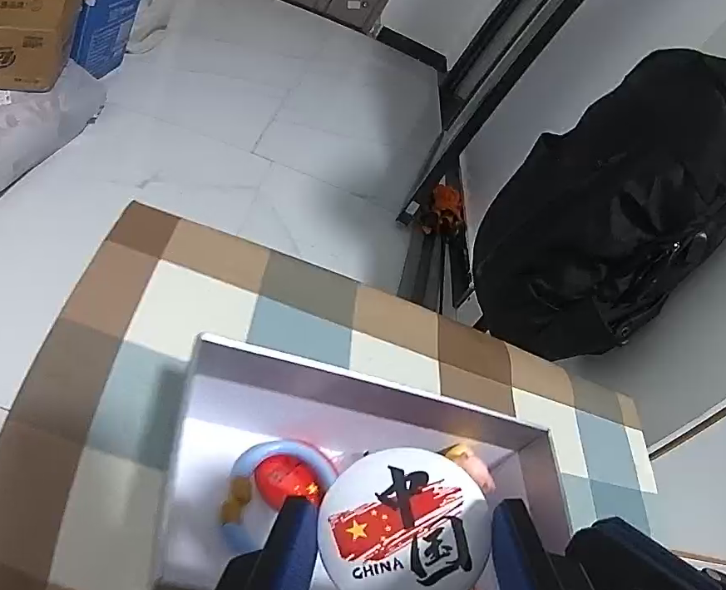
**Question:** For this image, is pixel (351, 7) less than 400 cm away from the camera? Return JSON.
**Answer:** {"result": true}

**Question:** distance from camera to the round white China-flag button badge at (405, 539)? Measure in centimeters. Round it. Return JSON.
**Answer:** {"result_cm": 11}

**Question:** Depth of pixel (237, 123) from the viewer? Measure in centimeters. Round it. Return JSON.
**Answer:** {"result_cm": 122}

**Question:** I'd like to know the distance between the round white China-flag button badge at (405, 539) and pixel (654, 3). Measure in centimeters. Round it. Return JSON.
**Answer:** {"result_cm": 110}

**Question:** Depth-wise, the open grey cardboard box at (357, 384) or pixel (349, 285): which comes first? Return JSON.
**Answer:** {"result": "open grey cardboard box at (357, 384)"}

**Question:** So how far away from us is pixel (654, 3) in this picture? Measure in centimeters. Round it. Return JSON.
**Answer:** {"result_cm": 79}

